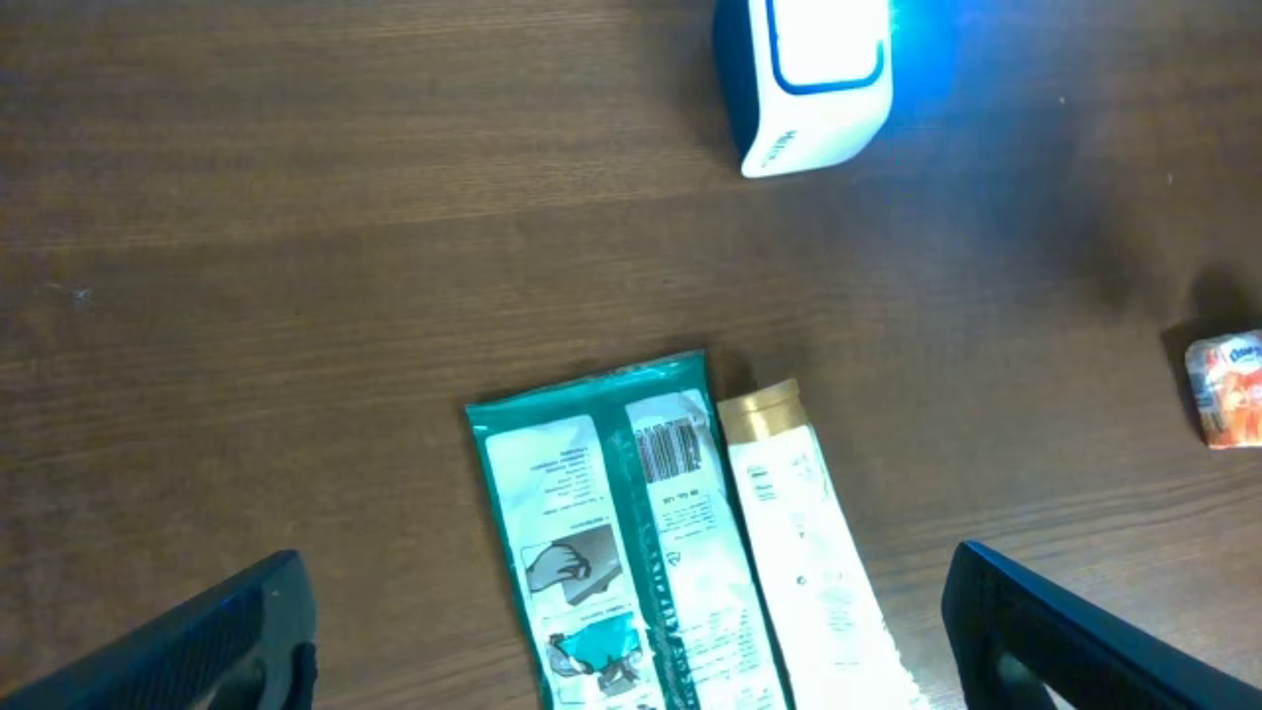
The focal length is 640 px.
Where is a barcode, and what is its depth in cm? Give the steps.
Pixel: (667, 442)
Endpoints: (642, 456), (699, 442)
Size in the image = √((699 - 642)² + (456 - 442)²) = 59 px
Real size ≈ 3.5 cm
Distance = focal length · real size / size in the image = 640 · 3.5 / 59 = 38.0 cm
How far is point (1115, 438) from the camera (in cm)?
45.3
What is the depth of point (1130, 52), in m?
0.515
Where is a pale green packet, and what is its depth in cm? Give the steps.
Pixel: (602, 460)
Endpoints: (514, 583), (737, 529)
Size in the image = √((737 - 514)² + (583 - 529)²) = 229 px
Real size ≈ 12.9 cm
Distance = focal length · real size / size in the image = 640 · 12.9 / 229 = 36.1 cm
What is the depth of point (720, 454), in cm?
38.0
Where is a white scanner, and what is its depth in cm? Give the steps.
Pixel: (799, 48)
Endpoints: (722, 88), (892, 88)
Size in the image = 892 - 722 = 170 px
Real size ≈ 10.3 cm
Distance = focal length · real size / size in the image = 640 · 10.3 / 170 = 38.8 cm
